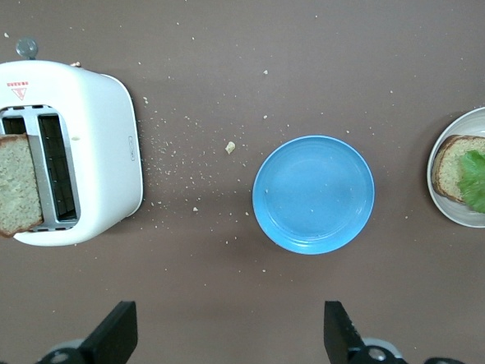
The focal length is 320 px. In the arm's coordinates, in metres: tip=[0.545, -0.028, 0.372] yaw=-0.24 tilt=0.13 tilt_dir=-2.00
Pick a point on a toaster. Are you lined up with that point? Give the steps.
Toaster: at (74, 112)
Where the gripper would land: (251, 175)
Gap right in the image ≈ -0.195 m
Gap up in the image ≈ 0.106 m
Image right, in the arm's axes = (cos(yaw), sin(yaw)) = (cos(-0.24), sin(-0.24)) = (0.971, -0.238)
Image up, in the arm's axes = (-sin(yaw), cos(yaw)) = (0.238, 0.971)
Move = gap right · image right + gap up · image up = -0.195 · (0.971, -0.238) + 0.106 · (0.238, 0.971) = (-0.164, 0.149) m
Target = tip + move = (0.545, -0.028) + (-0.164, 0.149) = (0.381, 0.121) m
Length of the move = √((-0.164)² + 0.149²) = 0.222 m
Lined up (within 0.02 m)? 0.222 ≥ 0.02, so no
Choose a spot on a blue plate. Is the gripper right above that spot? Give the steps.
Blue plate: at (313, 190)
Where the gripper would land: (251, 175)
Gap right in the image ≈ 0.103 m
Gap up in the image ≈ -0.025 m
Image right, in the arm's axes = (cos(yaw), sin(yaw)) = (cos(-0.24), sin(-0.24)) = (0.971, -0.238)
Image up, in the arm's axes = (-sin(yaw), cos(yaw)) = (0.238, 0.971)
Move = gap right · image right + gap up · image up = 0.103 · (0.971, -0.238) + (-0.025) · (0.238, 0.971) = (0.094, -0.049) m
Target = tip + move = (0.545, -0.028) + (0.094, -0.049) = (0.639, -0.077) m
Length of the move = √(0.094² + (-0.049)²) = 0.106 m
Lined up (within 0.02 m)? 0.106 ≥ 0.02, so no
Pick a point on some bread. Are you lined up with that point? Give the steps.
Bread: at (14, 212)
Where the gripper would land: (251, 175)
Gap right in the image ≈ -0.254 m
Gap up in the image ≈ 0.000 m
Image right, in the arm's axes = (cos(yaw), sin(yaw)) = (cos(-0.24), sin(-0.24)) = (0.971, -0.238)
Image up, in the arm's axes = (-sin(yaw), cos(yaw)) = (0.238, 0.971)
Move = gap right · image right + gap up · image up = -0.254 · (0.971, -0.238) + 0.000 · (0.238, 0.971) = (-0.247, 0.060) m
Target = tip + move = (0.545, -0.028) + (-0.247, 0.060) = (0.298, 0.032) m
Length of the move = √((-0.247)² + 0.060²) = 0.254 m
Lined up (within 0.02 m)? 0.254 ≥ 0.02, so no
